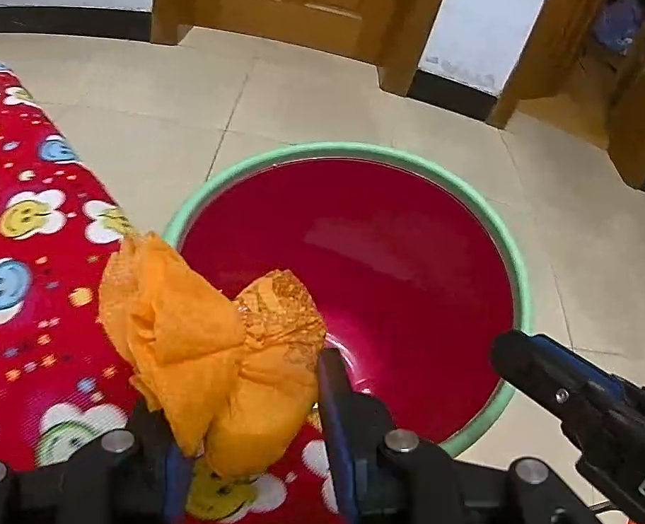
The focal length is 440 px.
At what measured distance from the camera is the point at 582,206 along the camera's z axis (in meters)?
1.42

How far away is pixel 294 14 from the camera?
58.68 inches

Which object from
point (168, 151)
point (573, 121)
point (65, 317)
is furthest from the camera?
point (573, 121)

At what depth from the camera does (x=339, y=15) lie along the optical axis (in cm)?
149.2

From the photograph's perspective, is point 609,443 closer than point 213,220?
Yes

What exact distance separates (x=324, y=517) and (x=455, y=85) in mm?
1614

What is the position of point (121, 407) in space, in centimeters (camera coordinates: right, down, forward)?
(-7.5, 5.6, 14.6)

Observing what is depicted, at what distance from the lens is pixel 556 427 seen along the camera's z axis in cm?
82.7

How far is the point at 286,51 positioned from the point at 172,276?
1672 millimetres

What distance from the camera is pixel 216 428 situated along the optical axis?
0.09 metres

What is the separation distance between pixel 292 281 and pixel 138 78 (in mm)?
1387

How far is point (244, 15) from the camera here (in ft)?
4.90

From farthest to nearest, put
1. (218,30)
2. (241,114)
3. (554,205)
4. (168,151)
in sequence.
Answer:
(218,30), (554,205), (241,114), (168,151)

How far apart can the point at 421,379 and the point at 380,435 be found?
0.32m

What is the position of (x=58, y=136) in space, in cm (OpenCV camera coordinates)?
(-16.4, -7.9, 22.9)

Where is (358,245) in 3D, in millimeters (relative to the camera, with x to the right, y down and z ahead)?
(33, -15, 396)

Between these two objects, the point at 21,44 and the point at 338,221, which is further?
the point at 21,44

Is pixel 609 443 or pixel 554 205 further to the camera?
pixel 554 205

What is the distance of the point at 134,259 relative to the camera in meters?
0.10

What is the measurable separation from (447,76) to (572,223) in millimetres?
695

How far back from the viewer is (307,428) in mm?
165

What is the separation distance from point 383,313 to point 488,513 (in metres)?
0.38

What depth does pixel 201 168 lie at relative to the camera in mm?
1050
